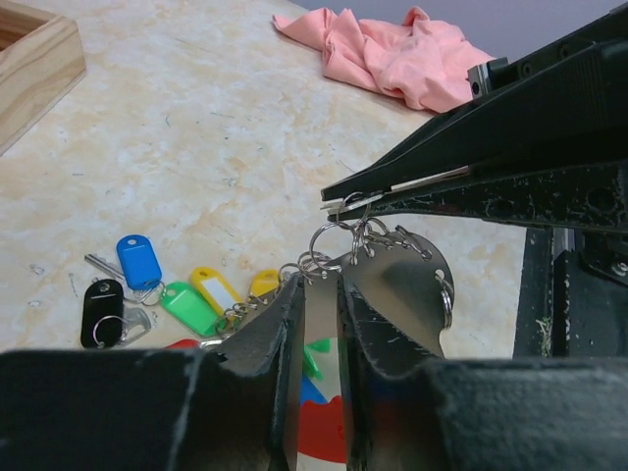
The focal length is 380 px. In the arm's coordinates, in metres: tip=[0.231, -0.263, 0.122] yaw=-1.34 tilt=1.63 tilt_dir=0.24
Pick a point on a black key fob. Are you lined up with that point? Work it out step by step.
Black key fob: at (103, 303)
Going straight down, the gripper lands at: (287, 394)
Error right in the picture ≈ -0.117 m
Error up in the picture ≈ 0.040 m
Picture right, in the arm's axes = (cos(yaw), sin(yaw)) = (cos(-1.34), sin(-1.34)) = (0.229, -0.973)
Picture up, in the arm's axes = (-sin(yaw), cos(yaw)) = (0.973, 0.229)
Move = error right · picture right + error up · picture up = -0.117 · (0.229, -0.973) + 0.040 · (0.973, 0.229) = (0.012, 0.123) m
New position = tip + move = (0.231, -0.263) + (0.012, 0.123) = (0.243, -0.140) m
Length of the move = √(0.012² + 0.123²) = 0.124 m
Lined up (within 0.02 m)? 0.124 ≥ 0.02, so no
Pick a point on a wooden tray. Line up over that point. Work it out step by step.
Wooden tray: at (42, 59)
Going straight down, the gripper lands at: (287, 394)
Error right in the picture ≈ -0.229 m
Error up in the picture ≈ 0.233 m
Picture right, in the arm's axes = (cos(yaw), sin(yaw)) = (cos(-1.34), sin(-1.34)) = (0.229, -0.973)
Picture up, in the arm's axes = (-sin(yaw), cos(yaw)) = (0.973, 0.229)
Move = error right · picture right + error up · picture up = -0.229 · (0.229, -0.973) + 0.233 · (0.973, 0.229) = (0.174, 0.276) m
New position = tip + move = (0.231, -0.263) + (0.174, 0.276) = (0.405, 0.013) m
Length of the move = √(0.174² + 0.276²) = 0.326 m
Lined up to begin with (within 0.02 m)? 0.326 ≥ 0.02, so no
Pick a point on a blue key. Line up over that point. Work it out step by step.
Blue key: at (138, 260)
Going straight down, the gripper lands at: (287, 394)
Error right in the picture ≈ -0.108 m
Error up in the picture ≈ 0.076 m
Picture right, in the arm's axes = (cos(yaw), sin(yaw)) = (cos(-1.34), sin(-1.34)) = (0.229, -0.973)
Picture up, in the arm's axes = (-sin(yaw), cos(yaw)) = (0.973, 0.229)
Move = error right · picture right + error up · picture up = -0.108 · (0.229, -0.973) + 0.076 · (0.973, 0.229) = (0.049, 0.122) m
New position = tip + move = (0.231, -0.263) + (0.049, 0.122) = (0.280, -0.141) m
Length of the move = √(0.049² + 0.122²) = 0.131 m
Lined up to begin with (within 0.02 m)? 0.131 ≥ 0.02, so no
